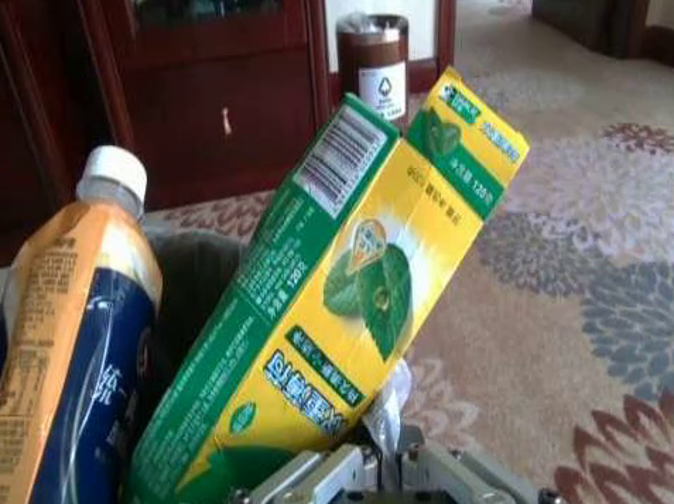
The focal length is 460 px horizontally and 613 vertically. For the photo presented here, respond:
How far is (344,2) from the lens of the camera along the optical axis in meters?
1.647

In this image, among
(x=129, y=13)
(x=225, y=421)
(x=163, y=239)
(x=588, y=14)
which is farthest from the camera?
(x=588, y=14)

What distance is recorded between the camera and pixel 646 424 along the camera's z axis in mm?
633

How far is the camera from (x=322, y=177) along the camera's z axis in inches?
6.90

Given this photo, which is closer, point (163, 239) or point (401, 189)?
point (401, 189)

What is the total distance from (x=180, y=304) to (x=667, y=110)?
67.62 inches

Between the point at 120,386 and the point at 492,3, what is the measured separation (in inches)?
125.56

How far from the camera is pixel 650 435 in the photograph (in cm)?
61.9

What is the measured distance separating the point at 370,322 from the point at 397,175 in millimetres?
42

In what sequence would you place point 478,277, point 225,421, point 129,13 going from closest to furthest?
point 225,421, point 478,277, point 129,13

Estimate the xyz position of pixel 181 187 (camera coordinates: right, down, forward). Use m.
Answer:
(-0.412, -0.128, 1.261)

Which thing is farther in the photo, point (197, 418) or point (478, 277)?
point (478, 277)

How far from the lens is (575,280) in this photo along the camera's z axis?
2.896 feet

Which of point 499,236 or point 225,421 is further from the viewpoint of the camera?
point 499,236

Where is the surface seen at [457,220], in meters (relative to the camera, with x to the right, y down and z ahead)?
(0.046, -0.009, 0.174)

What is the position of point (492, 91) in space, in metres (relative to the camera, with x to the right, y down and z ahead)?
(0.589, -0.452, 1.738)

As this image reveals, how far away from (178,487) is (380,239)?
10.0 centimetres

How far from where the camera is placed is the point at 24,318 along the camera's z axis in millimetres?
177

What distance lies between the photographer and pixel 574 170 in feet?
4.007

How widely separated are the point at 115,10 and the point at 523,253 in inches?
39.42

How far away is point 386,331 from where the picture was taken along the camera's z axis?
17.0 cm

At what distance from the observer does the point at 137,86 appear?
116.1 cm

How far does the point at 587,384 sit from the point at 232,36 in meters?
0.965
